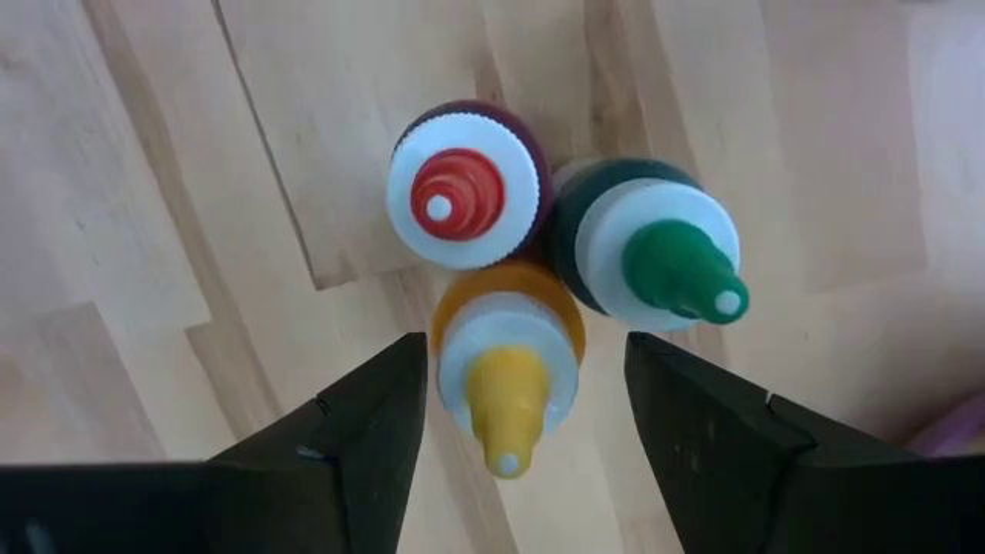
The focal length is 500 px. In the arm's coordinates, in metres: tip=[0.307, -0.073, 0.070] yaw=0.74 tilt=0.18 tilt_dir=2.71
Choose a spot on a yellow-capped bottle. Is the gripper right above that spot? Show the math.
Yellow-capped bottle: pixel (507, 362)
Spot straight below the gripper: (538, 361)
Error right in the picture ~ -0.006 m
Error up in the picture ~ 0.007 m
Picture right, in the arm's axes = (cos(yaw), sin(yaw)) = (cos(0.74), sin(0.74)) = (0.738, 0.674)
Picture up, in the arm's axes = (-sin(yaw), cos(yaw)) = (-0.674, 0.738)
Move = error right * picture right + error up * picture up = -0.006 * (0.738, 0.674) + 0.007 * (-0.674, 0.738) = (-0.009, 0.001) m
New position = tip + move = (0.307, -0.073) + (-0.009, 0.001) = (0.298, -0.072) m
Length of the move = sqrt((-0.009)**2 + 0.001**2) = 0.009 m
Lined up (within 0.02 m)? 0.009 < 0.02, so yes
